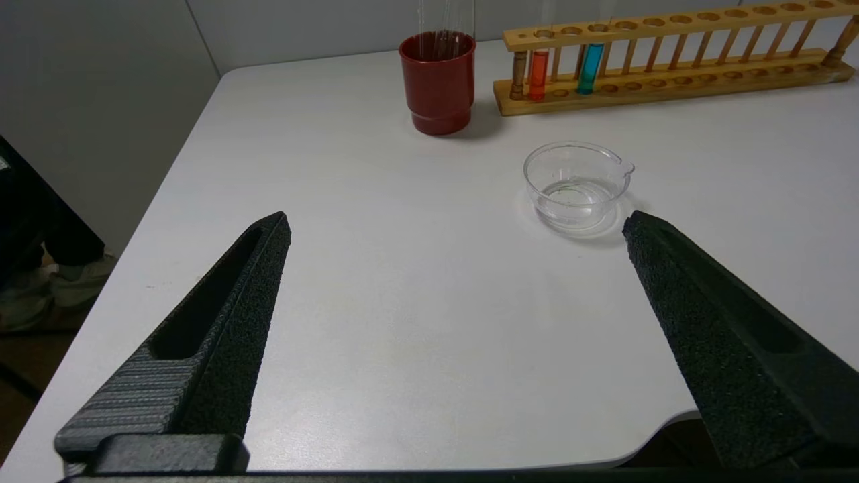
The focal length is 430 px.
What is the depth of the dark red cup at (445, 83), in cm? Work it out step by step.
Physical size ~ 7.4 cm
Endpoints: (404, 82), (473, 84)
Size in pixels = sqrt((473 - 404)**2 + (84 - 82)**2) = 69 px
Distance = focal length * physical size / size in pixels = 430 * 7.4 / 69 = 46.1 cm
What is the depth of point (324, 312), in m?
0.339
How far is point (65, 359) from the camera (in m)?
0.328
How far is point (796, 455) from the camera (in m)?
0.065
